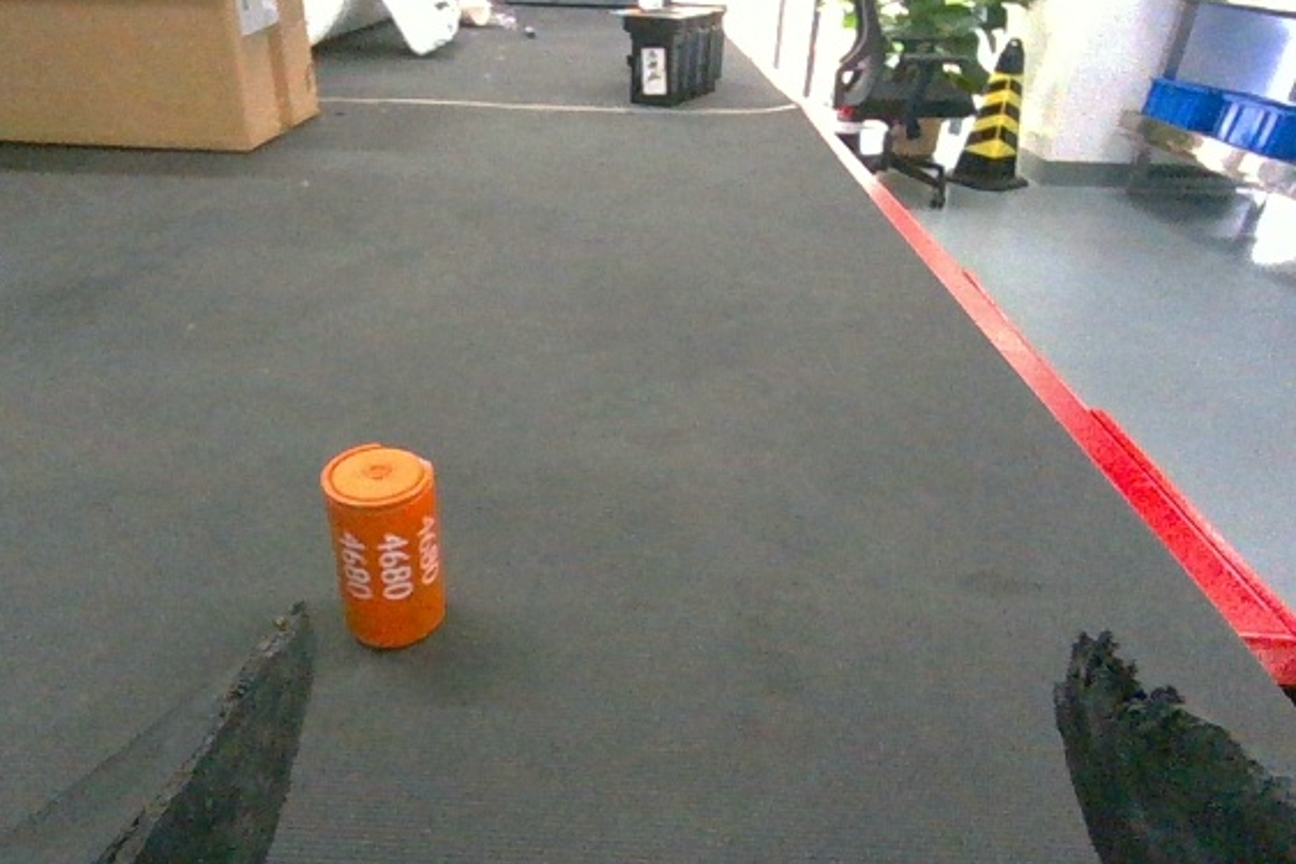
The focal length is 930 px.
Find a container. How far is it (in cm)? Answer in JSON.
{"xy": [377, 487], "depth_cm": 38.0}
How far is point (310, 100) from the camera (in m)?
1.372
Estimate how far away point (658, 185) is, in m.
1.094
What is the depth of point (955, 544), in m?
0.491
